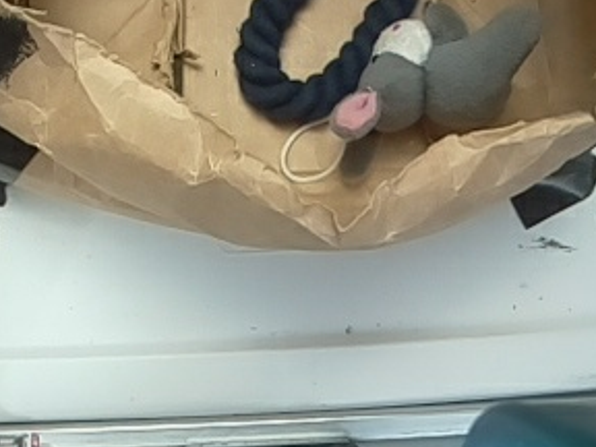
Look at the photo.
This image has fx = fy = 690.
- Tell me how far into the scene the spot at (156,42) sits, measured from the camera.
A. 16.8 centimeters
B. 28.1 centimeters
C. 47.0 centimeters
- B
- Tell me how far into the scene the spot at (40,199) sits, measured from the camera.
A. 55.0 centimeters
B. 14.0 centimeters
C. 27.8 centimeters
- C
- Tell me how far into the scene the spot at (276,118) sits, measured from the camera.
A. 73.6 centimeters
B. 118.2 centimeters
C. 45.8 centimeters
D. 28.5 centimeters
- D
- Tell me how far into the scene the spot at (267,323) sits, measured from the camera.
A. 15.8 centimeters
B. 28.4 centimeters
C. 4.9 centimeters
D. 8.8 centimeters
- B
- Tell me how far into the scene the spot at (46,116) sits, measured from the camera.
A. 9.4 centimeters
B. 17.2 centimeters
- B
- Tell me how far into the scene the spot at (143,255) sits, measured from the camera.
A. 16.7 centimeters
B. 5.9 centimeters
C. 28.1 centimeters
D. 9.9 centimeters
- C
